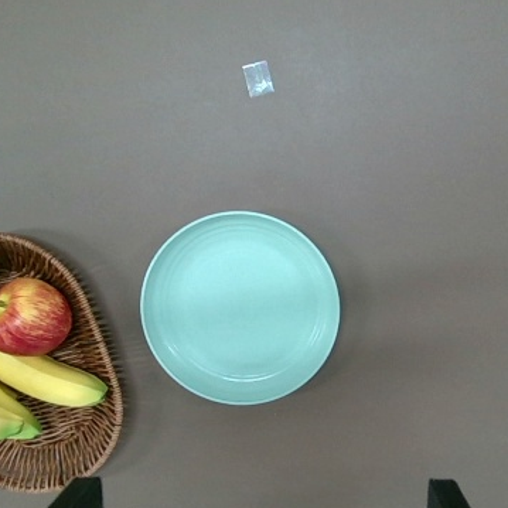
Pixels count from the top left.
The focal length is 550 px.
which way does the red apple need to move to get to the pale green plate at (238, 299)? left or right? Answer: Right.
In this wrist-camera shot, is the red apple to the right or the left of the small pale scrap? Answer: Left.
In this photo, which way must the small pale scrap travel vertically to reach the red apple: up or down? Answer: Down.
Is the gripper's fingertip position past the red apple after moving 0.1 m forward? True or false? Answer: False.
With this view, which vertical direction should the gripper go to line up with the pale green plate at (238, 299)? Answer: Up.
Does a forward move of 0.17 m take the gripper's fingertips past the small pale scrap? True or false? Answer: False.
